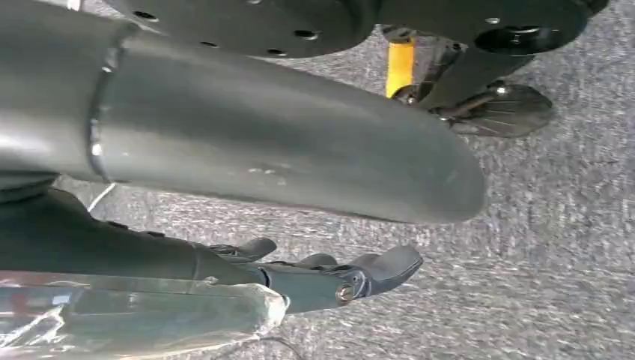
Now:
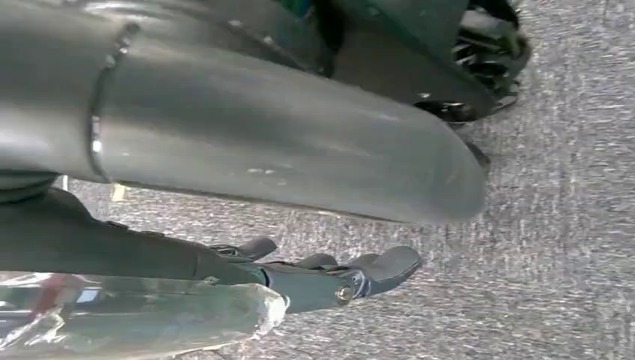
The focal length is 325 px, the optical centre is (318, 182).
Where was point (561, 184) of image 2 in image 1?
out of view
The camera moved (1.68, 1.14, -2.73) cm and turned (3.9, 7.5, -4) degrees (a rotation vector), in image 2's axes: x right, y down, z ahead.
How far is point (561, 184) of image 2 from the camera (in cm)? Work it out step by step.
Match in image 1: out of view, so can't triangulate
Depth: about 34.8 cm
